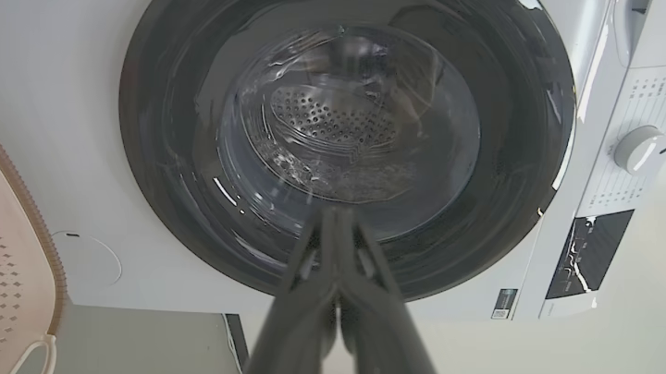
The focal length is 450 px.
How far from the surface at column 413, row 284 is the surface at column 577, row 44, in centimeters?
37 cm
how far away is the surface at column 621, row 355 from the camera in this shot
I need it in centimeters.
112 cm
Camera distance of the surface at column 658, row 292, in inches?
39 in
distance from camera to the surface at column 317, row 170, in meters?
0.65 m
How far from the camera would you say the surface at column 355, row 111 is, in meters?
0.59 m
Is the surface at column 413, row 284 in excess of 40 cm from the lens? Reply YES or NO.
YES
